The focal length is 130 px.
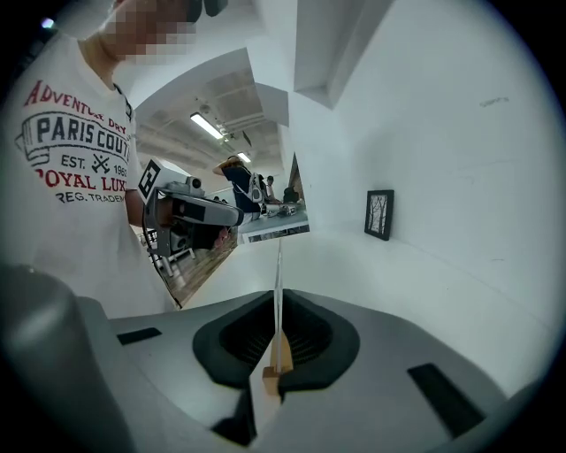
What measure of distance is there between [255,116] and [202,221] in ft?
10.204

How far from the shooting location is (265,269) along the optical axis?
1.263ft

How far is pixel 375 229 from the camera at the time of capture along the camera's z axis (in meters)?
0.397

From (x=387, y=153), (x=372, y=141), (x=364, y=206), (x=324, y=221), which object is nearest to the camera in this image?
(x=387, y=153)

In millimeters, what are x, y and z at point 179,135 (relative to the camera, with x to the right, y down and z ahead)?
(-2437, -2124, 2331)

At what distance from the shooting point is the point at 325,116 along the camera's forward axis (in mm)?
518

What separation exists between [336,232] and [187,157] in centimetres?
463.5

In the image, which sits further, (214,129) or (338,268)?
(214,129)

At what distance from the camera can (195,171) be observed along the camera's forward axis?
147.29 inches

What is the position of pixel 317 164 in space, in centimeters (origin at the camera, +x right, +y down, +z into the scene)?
(15.7, -28.3, 57.2)

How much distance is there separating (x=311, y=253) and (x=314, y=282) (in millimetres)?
141

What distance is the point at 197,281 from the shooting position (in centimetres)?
185.5

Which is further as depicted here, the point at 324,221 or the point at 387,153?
the point at 324,221

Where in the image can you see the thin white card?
(279, 264)

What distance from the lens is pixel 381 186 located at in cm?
36.4

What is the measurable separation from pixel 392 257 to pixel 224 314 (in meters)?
0.372

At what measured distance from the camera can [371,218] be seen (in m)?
0.415

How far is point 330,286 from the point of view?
0.842 feet
